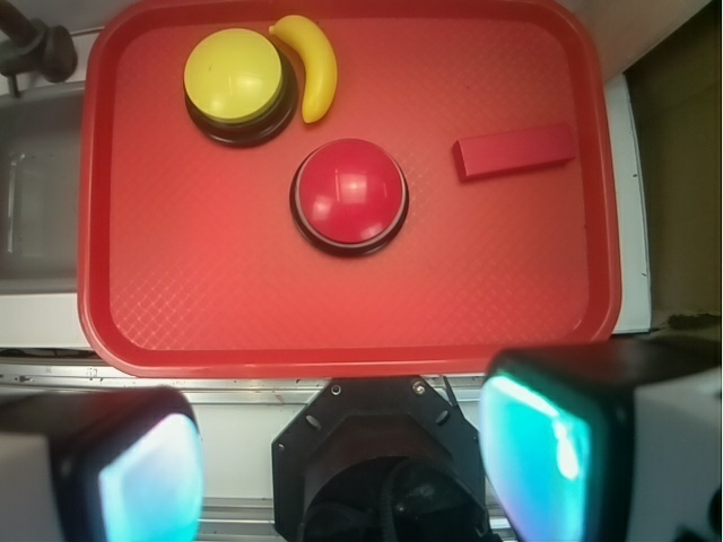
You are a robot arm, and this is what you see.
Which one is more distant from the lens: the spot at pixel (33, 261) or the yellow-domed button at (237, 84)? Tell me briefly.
Looks like the spot at pixel (33, 261).

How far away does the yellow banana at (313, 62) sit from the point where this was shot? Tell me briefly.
About 28.4 centimeters.

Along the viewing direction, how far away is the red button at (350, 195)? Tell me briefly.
26.6 centimeters or so.

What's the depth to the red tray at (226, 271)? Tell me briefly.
29.6 centimeters, roughly.

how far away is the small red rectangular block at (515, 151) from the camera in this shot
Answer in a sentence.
The depth is 29.1 centimeters.

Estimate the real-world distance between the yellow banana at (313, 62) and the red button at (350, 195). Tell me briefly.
Just about 11.4 centimeters.

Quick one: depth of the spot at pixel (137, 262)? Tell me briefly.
Around 29.5 centimeters.

